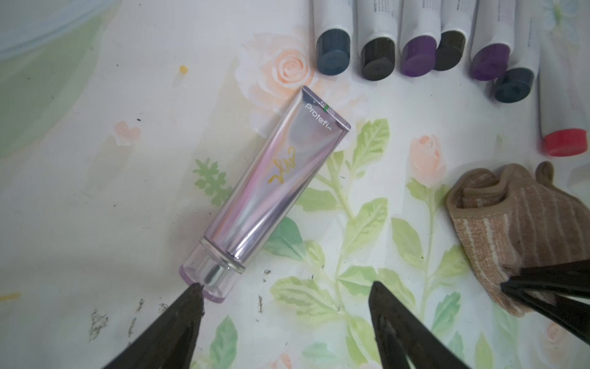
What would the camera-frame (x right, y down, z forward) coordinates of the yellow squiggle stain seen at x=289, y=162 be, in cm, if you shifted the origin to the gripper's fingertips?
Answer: [-0.1, -6.2, 5.5]
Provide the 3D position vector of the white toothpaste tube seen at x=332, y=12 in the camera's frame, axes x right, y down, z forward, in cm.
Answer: [3.3, -12.3, 16.2]
